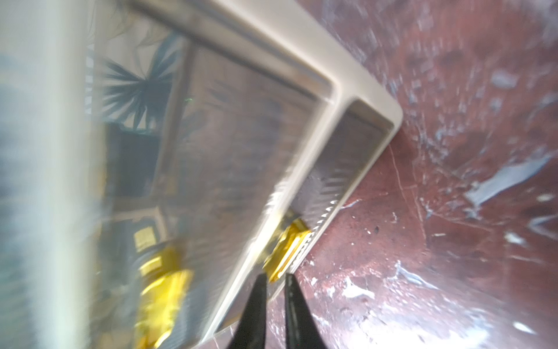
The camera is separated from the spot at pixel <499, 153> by 0.103 m.
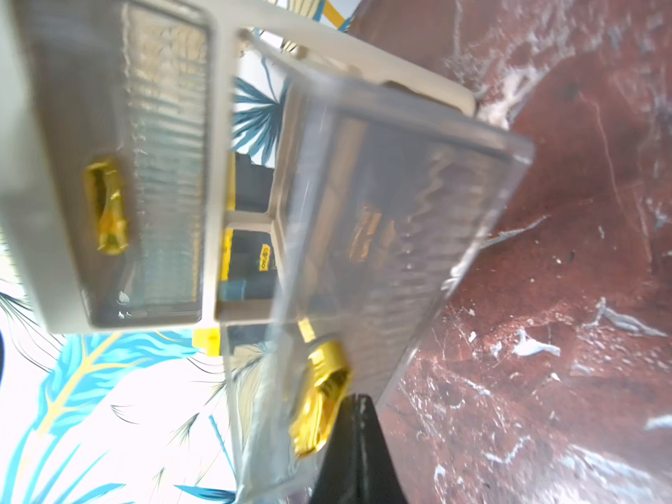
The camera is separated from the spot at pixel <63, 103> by 0.127 m.
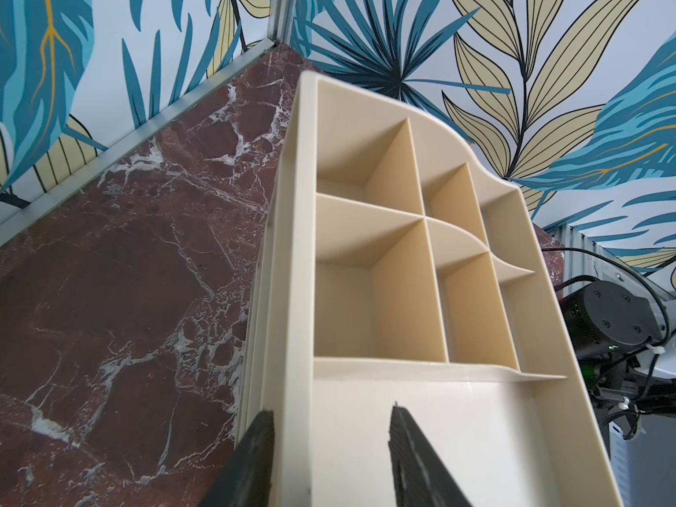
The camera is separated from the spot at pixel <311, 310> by 0.094 m.
